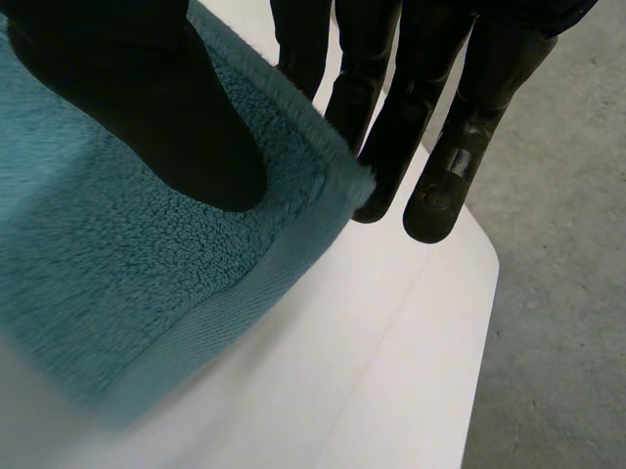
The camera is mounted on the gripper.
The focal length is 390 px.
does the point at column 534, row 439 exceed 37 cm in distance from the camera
Yes
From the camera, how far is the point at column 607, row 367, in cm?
Somewhere near 67.7 cm.
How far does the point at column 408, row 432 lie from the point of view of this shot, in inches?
It's 13.3 in away.
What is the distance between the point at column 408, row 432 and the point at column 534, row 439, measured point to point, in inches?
26.6 in
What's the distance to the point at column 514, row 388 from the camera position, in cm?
Close to 78.8 cm.
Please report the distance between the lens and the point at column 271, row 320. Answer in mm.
Around 289 mm.
